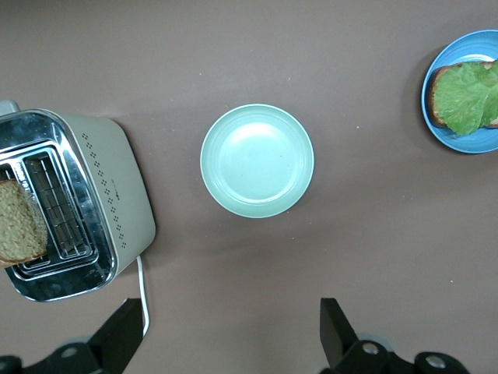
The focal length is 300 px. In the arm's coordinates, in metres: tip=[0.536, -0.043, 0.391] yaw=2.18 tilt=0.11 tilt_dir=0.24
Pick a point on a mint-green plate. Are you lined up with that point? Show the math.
Mint-green plate: at (257, 152)
Spot straight below the gripper: (254, 183)
Offset right in the picture: about 0.006 m
Offset up in the picture: about 0.056 m
Picture right, in the arm's axes = (cos(yaw), sin(yaw)) = (cos(2.18), sin(2.18)) = (-0.572, 0.820)
Picture up, in the arm's axes = (-sin(yaw), cos(yaw)) = (-0.820, -0.572)
Move = offset right * picture right + offset up * picture up = 0.006 * (-0.572, 0.820) + 0.056 * (-0.820, -0.572) = (-0.049, -0.027) m
Target = tip + move = (0.536, -0.043) + (-0.049, -0.027) = (0.487, -0.070) m
Distance to move = sqrt((-0.049)^2 + (-0.027)^2) = 0.056 m
Lined up (within 0.02 m)? 0.056 >= 0.02, so no
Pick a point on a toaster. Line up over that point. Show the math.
Toaster: at (73, 163)
Spot straight below the gripper: (254, 183)
Offset right in the picture: about -0.220 m
Offset up in the picture: about 0.060 m
Picture right, in the arm's axes = (cos(yaw), sin(yaw)) = (cos(2.18), sin(2.18)) = (-0.572, 0.820)
Picture up, in the arm's axes = (-sin(yaw), cos(yaw)) = (-0.820, -0.572)
Move = offset right * picture right + offset up * picture up = -0.220 * (-0.572, 0.820) + 0.060 * (-0.820, -0.572) = (0.077, -0.215) m
Target = tip + move = (0.536, -0.043) + (0.077, -0.215) = (0.613, -0.258) m
Distance to move = sqrt(0.077^2 + (-0.215)^2) = 0.228 m
Lined up to begin with (within 0.02 m)? 0.228 >= 0.02, so no
